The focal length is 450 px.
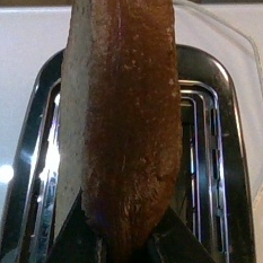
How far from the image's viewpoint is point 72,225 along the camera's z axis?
80mm

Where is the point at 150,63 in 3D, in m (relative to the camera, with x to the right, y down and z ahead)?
(0.003, -0.013, 0.083)

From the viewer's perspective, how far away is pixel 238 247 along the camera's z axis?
0.277 meters

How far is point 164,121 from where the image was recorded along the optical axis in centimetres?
8.2

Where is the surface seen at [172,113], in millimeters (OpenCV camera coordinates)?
(7, -3, 83)

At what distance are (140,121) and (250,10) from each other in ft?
1.973

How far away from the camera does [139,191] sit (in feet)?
0.262

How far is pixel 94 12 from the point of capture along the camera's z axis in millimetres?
88

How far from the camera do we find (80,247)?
0.075 metres

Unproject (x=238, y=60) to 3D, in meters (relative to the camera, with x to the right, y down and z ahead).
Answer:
(0.136, -0.092, 0.587)

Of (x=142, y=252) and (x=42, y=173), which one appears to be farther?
(x=42, y=173)

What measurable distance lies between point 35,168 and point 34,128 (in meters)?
0.032

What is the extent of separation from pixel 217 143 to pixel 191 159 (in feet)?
0.079

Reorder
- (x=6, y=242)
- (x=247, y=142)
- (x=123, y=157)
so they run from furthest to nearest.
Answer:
(x=247, y=142)
(x=6, y=242)
(x=123, y=157)

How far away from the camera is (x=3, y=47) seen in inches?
23.61

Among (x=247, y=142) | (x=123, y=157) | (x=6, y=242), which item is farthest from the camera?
(x=247, y=142)

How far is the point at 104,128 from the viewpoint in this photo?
8.0 centimetres

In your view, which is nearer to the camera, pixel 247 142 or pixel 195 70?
pixel 195 70

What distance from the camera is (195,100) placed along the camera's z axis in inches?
12.99

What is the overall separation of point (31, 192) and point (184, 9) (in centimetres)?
42.8

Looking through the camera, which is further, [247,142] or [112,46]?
[247,142]

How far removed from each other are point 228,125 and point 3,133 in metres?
0.304

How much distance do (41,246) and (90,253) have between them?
0.209m
